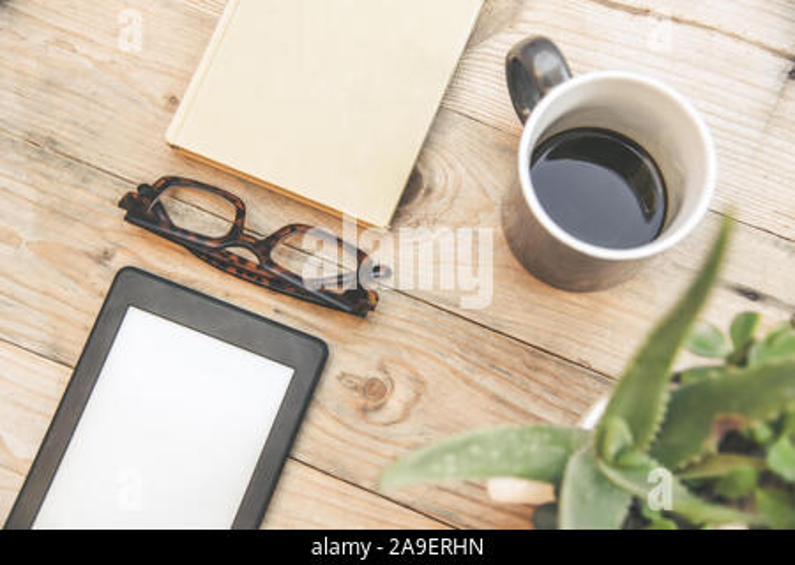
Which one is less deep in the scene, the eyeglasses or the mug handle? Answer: The mug handle.
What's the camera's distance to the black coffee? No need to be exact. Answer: 0.48 metres.
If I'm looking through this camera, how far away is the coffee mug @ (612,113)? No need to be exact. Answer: 0.46 metres.
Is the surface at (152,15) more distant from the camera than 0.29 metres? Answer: Yep.
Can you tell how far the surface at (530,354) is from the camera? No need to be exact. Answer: 0.51 metres.
